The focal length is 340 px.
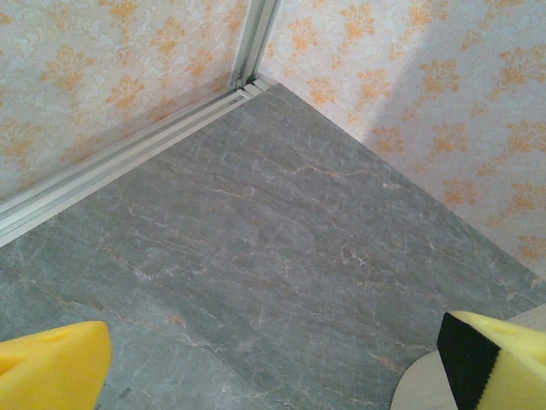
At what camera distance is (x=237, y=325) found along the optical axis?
1.146 feet

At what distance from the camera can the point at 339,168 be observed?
53.9 cm

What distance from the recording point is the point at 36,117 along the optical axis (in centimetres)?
35.7

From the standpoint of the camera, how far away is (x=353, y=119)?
580 mm

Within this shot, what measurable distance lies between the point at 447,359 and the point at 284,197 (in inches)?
15.09

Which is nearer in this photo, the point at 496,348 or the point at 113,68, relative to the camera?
the point at 496,348

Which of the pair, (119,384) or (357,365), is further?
(357,365)

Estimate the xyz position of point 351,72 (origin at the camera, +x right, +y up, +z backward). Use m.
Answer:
(0.133, 0.214, -0.536)

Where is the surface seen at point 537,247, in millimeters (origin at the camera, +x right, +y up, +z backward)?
(420, -65, -520)

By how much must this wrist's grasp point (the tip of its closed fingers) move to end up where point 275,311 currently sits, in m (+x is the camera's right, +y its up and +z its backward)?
(0.006, -0.082, -0.277)

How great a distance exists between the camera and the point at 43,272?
31.9cm

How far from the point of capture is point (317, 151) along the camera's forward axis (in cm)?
54.5

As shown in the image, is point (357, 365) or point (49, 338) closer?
point (49, 338)

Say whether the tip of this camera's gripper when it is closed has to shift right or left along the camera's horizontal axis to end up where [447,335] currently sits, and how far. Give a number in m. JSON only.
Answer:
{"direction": "right", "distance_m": 0.046}

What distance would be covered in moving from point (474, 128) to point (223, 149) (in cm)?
36.3

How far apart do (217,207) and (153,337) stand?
169 mm

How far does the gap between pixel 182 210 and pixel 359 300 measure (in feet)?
0.798

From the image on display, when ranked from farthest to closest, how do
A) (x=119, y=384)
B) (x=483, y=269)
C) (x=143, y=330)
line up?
(x=483, y=269) → (x=143, y=330) → (x=119, y=384)

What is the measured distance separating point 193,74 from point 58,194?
0.276 metres

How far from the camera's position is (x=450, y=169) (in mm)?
531

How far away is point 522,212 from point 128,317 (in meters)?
0.560

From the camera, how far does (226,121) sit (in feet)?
1.699

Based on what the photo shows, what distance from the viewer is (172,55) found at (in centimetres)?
46.6

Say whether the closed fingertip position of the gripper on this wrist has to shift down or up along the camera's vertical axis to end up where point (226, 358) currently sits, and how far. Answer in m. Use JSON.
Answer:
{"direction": "down", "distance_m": 0.115}

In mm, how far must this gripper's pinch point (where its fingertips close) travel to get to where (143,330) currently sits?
269

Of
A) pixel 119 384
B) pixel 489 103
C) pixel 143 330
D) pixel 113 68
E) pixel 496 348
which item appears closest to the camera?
pixel 496 348

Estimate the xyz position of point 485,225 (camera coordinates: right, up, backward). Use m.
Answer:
(0.357, -0.032, -0.547)
